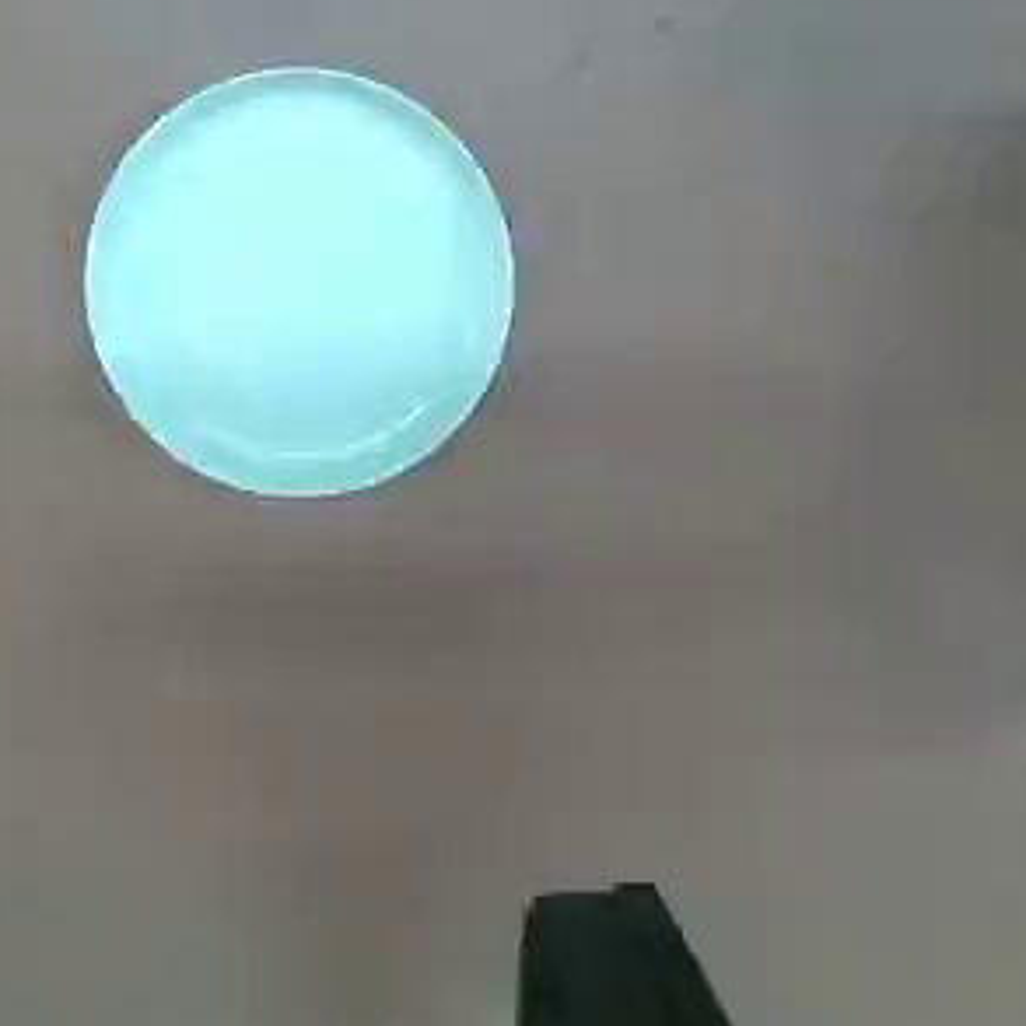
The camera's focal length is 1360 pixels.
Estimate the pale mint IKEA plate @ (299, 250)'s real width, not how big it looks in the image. Around 183mm across.
